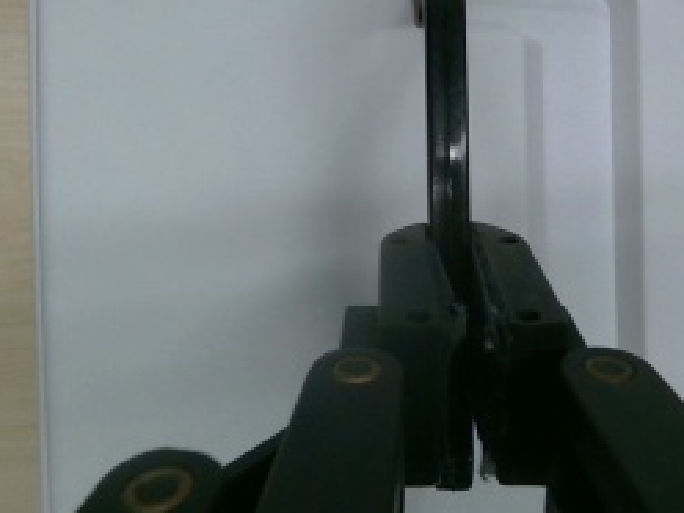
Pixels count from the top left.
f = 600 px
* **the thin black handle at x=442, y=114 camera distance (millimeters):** 111
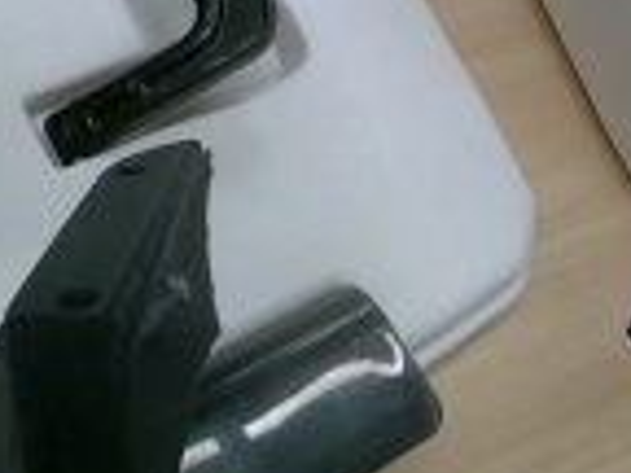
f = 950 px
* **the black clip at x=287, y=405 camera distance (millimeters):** 164
